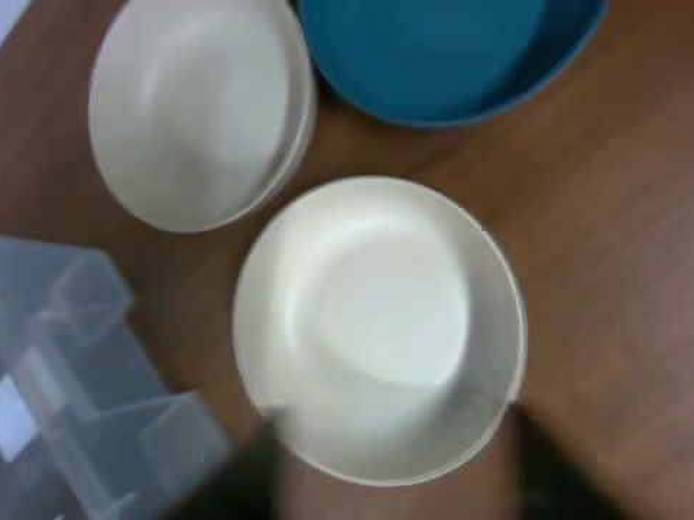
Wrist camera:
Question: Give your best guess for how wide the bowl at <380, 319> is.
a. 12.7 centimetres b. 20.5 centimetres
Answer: b

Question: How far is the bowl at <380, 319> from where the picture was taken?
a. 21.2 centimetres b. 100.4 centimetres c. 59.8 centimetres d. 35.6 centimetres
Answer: d

